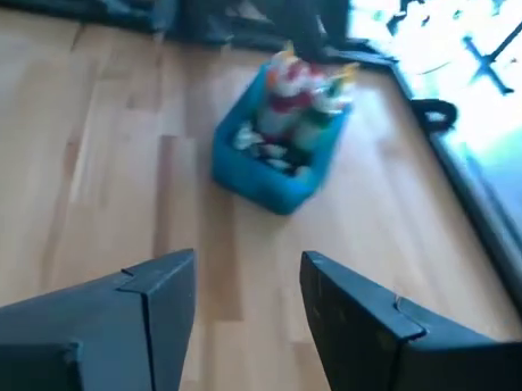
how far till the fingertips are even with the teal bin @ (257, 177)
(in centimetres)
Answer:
28.0 centimetres
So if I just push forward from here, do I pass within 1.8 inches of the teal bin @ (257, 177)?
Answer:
nope
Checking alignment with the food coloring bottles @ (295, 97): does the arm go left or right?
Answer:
right
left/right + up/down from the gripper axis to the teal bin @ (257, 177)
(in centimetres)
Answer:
3.0 centimetres to the right / 5.7 centimetres down
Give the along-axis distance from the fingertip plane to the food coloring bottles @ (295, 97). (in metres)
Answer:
0.350 metres
